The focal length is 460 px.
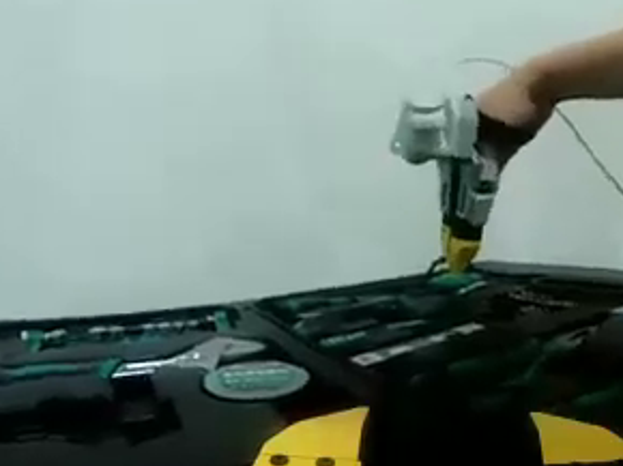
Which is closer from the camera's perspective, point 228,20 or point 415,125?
point 415,125

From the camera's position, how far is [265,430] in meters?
0.17

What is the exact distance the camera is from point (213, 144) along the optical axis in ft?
2.00

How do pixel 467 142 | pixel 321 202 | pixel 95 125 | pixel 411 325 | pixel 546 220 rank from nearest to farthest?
pixel 411 325
pixel 467 142
pixel 95 125
pixel 321 202
pixel 546 220

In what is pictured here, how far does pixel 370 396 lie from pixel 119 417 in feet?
0.38

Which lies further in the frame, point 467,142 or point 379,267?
point 379,267

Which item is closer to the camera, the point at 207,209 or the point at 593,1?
the point at 207,209

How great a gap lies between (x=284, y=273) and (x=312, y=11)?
1.297 ft

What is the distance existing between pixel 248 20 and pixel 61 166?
0.33 m

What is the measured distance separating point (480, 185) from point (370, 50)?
37.7 cm

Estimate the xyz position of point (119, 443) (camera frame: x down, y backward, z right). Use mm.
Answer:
(81, -156, -82)

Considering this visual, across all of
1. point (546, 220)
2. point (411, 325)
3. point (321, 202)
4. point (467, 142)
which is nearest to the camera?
point (411, 325)

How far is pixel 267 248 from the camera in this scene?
648 mm

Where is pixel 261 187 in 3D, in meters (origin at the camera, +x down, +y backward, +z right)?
(-0.062, -0.640, -0.073)

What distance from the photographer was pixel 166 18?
0.57 m

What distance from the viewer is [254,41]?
2.031 ft

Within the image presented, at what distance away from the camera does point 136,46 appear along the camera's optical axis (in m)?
0.56

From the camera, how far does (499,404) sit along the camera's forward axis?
0.583ft

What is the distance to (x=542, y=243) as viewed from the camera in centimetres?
85.6

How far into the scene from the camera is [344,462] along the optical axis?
0.09 meters

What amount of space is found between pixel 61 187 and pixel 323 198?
38.1cm

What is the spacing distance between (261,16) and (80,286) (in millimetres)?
449

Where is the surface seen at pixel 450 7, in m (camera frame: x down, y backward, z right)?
(-0.418, -0.738, 0.235)
